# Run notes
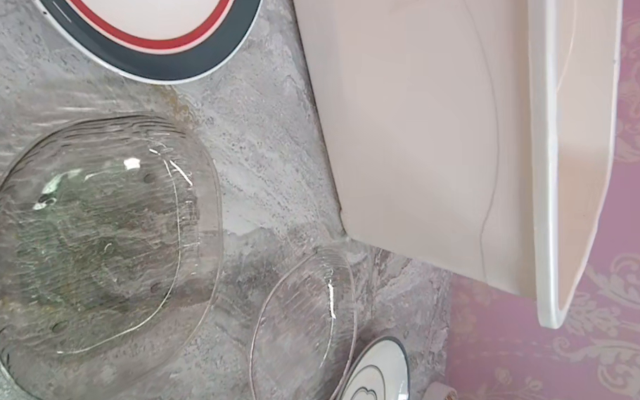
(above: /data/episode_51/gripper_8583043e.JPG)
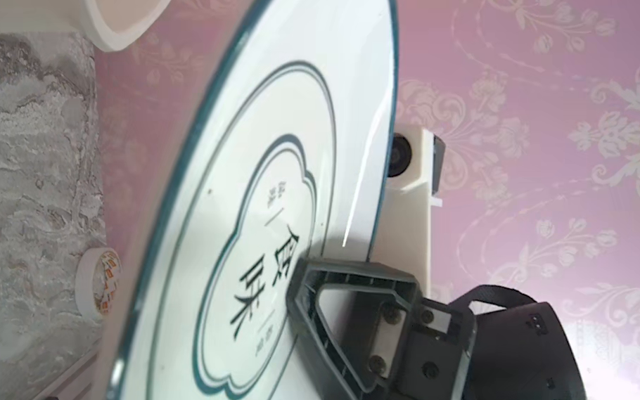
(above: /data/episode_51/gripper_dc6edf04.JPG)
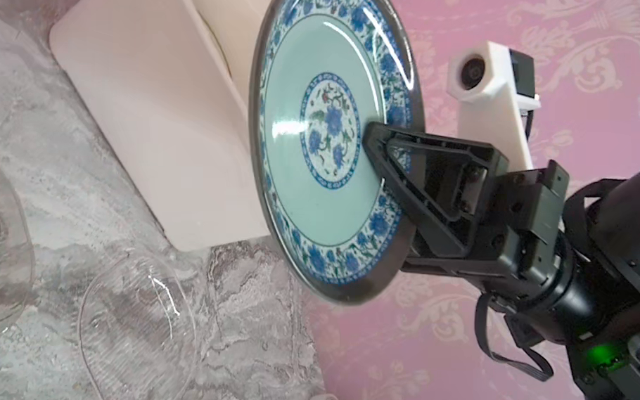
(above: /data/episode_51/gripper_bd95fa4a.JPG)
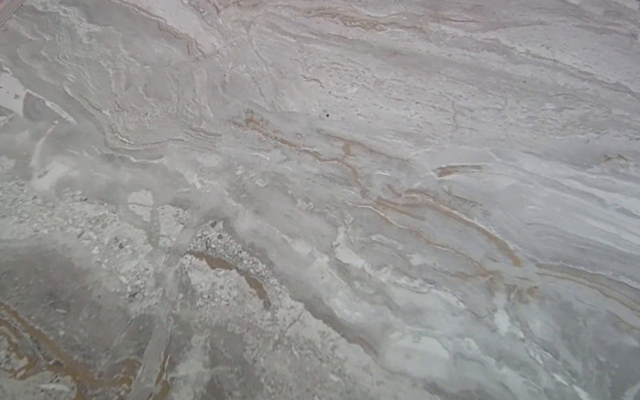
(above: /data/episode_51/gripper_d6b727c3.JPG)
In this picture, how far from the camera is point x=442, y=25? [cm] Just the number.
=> 31.9
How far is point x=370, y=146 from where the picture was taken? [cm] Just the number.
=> 23.9
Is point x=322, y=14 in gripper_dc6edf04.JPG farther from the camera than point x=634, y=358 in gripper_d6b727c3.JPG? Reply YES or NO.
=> NO
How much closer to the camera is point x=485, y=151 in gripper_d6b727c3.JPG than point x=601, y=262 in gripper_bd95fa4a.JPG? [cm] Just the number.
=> 8.1
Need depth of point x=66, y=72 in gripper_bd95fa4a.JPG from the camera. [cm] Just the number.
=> 44.7
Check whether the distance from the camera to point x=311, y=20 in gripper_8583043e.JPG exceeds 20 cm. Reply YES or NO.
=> YES
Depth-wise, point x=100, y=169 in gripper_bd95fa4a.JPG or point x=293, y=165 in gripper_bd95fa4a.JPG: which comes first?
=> point x=293, y=165 in gripper_bd95fa4a.JPG
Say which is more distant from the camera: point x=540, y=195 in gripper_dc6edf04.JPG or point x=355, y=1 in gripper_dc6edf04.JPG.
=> point x=540, y=195 in gripper_dc6edf04.JPG
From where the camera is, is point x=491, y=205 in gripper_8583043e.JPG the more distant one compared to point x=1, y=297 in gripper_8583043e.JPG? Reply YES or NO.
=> YES
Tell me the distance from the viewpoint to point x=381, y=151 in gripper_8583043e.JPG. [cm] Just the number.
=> 38.1
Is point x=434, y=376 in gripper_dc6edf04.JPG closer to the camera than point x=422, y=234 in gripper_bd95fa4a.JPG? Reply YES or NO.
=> YES
